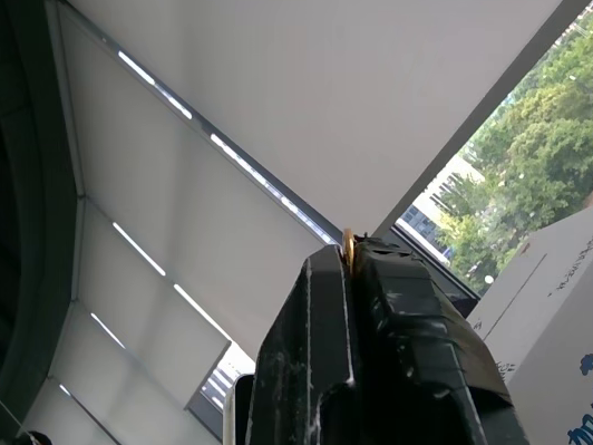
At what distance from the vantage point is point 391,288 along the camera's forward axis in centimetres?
7.0

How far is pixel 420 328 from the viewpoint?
0.205 feet

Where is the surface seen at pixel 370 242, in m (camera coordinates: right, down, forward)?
(0.015, 0.004, 0.090)

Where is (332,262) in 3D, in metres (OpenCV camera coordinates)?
(0.007, 0.008, 0.084)

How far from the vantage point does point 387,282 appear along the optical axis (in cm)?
7.1

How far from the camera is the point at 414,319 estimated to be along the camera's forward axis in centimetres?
6.4

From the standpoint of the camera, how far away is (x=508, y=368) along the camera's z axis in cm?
21.0

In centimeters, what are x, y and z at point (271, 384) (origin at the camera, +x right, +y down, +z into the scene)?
(-0.3, 2.3, 6.1)

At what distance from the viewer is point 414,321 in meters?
0.06

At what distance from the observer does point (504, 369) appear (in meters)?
0.21

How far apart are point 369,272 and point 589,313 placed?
18.7 cm

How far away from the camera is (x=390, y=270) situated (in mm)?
75

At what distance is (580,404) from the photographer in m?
0.20
